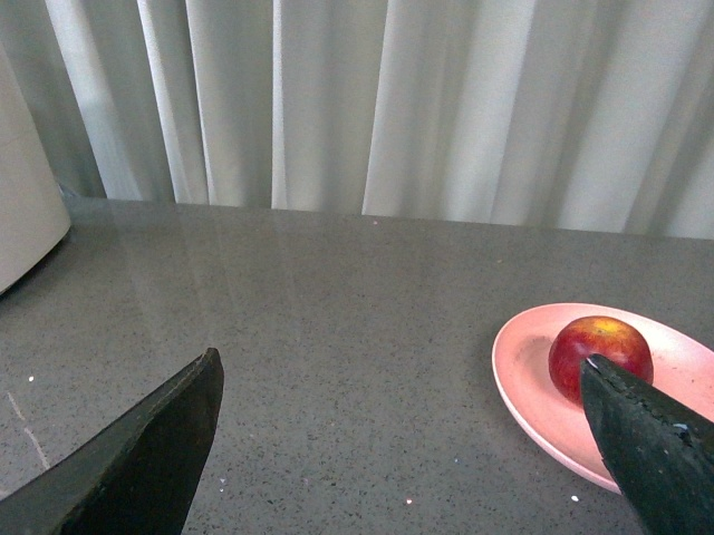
What's nearer the camera in this picture, the surface at (624,266) or the surface at (539,448)?
The surface at (539,448).
Please tell me the depth of the surface at (510,96) as seen from the camera. (Unit: cm)
60.1 cm.
Looking at this photo, what's the depth of the surface at (656,89)? (Unit: cm)
57.8 cm.
what's the real distance the surface at (20,449) to the surface at (656,89)
(Unit: cm)
80.0 cm.
Camera distance of the surface at (19,59)? (Unit: cm)
67.9 cm.
For the surface at (627,383) and the surface at (20,449), which is farther from the camera?
The surface at (20,449).
